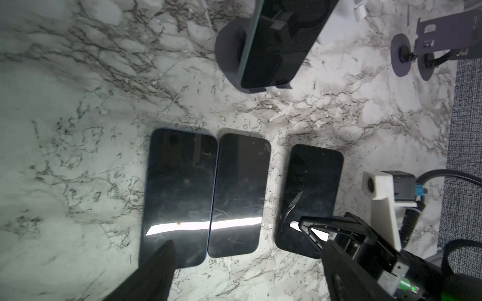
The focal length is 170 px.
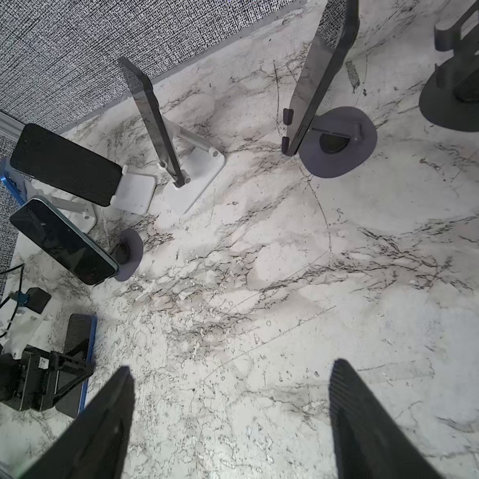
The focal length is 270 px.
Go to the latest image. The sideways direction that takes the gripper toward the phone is left.
